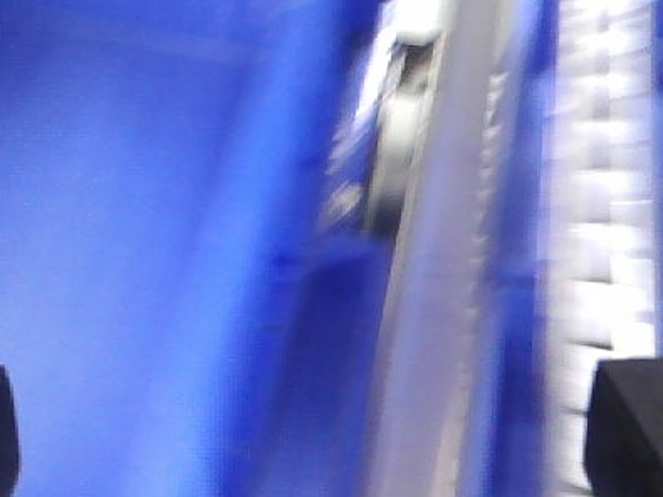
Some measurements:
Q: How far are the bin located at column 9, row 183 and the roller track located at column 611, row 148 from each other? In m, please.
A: Close to 0.329 m.
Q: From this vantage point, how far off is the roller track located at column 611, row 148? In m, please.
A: I'd say 0.466 m.
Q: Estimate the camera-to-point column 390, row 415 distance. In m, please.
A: I'd say 0.372 m.
